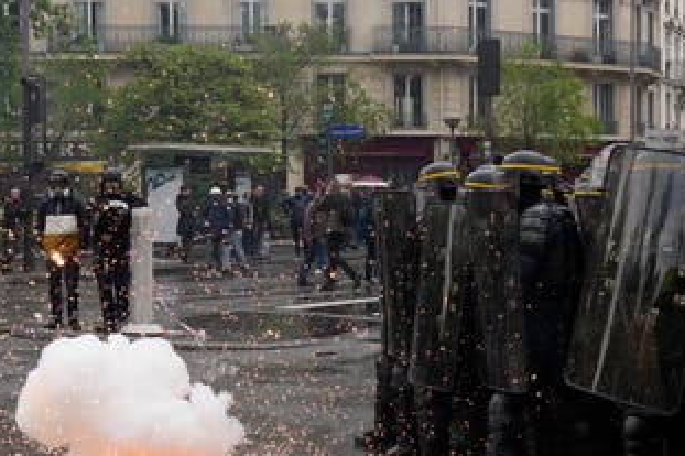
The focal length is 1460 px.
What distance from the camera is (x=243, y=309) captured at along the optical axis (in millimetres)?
19138

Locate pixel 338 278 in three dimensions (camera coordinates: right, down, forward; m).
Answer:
(-0.08, 0.89, 25.76)

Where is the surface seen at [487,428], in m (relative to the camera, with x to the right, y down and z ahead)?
(0.74, 1.02, 7.35)

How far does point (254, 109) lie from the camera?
146 ft

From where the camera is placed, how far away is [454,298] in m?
7.18

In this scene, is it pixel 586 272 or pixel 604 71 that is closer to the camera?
pixel 586 272

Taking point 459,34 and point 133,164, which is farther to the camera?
point 459,34

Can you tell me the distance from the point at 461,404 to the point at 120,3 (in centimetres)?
4639

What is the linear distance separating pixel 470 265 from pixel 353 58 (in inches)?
1813

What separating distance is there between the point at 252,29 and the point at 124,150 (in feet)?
36.8

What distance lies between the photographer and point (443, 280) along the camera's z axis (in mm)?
7301

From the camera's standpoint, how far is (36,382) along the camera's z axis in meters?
6.73

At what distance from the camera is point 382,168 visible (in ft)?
175

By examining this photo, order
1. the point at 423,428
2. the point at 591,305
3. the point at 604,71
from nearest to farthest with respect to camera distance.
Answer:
the point at 591,305, the point at 423,428, the point at 604,71

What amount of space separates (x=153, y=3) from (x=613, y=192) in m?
47.4

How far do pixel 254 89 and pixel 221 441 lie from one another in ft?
124

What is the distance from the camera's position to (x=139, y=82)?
1696 inches

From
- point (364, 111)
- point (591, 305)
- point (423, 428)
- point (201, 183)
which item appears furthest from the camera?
point (364, 111)

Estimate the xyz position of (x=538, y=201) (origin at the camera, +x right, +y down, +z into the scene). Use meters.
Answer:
(0.96, -0.13, 7.12)

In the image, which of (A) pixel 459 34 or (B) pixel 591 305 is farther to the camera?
(A) pixel 459 34

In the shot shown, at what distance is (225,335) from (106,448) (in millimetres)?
8978

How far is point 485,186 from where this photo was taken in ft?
22.6

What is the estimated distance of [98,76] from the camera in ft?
143
